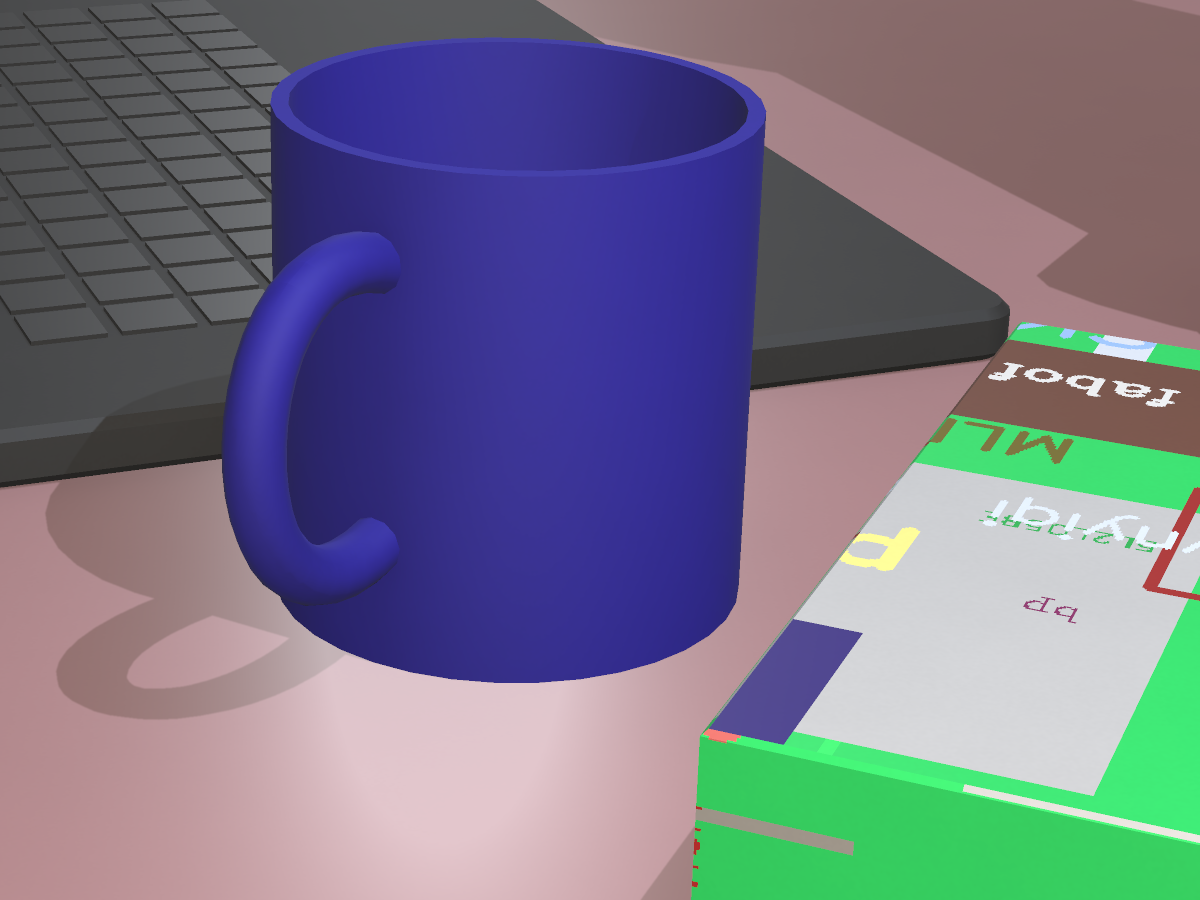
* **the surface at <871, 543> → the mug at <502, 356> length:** 88 mm
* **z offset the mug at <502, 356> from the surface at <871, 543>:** 65 mm
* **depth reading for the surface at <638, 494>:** 473 mm
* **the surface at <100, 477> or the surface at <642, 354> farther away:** The surface at <100, 477>
